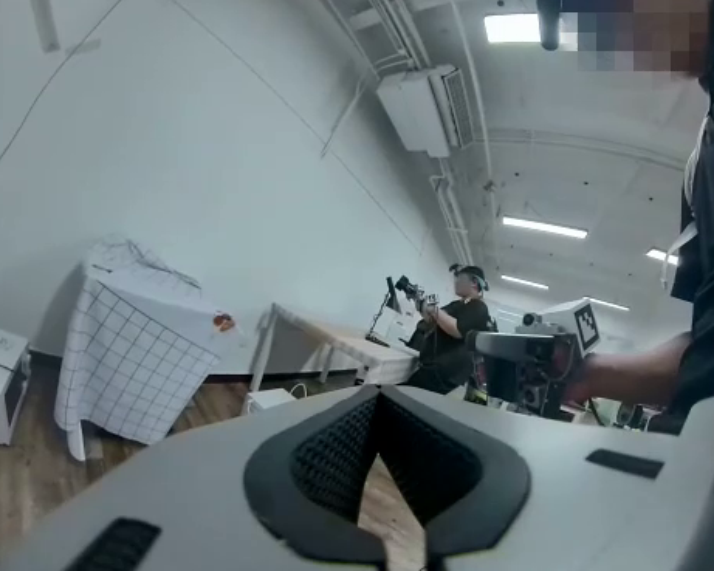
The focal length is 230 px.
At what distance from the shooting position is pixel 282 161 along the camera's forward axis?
157.1 cm

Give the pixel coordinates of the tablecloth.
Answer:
(135, 335)

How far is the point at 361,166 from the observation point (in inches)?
86.69

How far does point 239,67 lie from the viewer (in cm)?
107.2

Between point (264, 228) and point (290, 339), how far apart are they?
1.036m

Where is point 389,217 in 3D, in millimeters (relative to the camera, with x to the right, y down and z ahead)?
(403, -854, 2816)

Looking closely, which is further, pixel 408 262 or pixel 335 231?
pixel 408 262

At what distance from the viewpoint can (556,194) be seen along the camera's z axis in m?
2.699

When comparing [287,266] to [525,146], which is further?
[525,146]

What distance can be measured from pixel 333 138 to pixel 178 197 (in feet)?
4.353

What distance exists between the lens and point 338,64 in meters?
1.582

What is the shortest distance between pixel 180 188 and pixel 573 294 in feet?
24.512

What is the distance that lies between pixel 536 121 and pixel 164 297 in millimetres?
3395

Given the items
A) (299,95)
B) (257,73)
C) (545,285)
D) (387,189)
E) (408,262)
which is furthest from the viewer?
(545,285)

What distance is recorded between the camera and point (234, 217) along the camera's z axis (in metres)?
1.437

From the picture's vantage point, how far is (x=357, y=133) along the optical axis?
2028 millimetres

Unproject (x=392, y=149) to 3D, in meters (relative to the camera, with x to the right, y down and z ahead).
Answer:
(0.413, -1.644, 2.517)

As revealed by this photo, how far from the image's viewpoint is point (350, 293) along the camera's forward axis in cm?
261.4
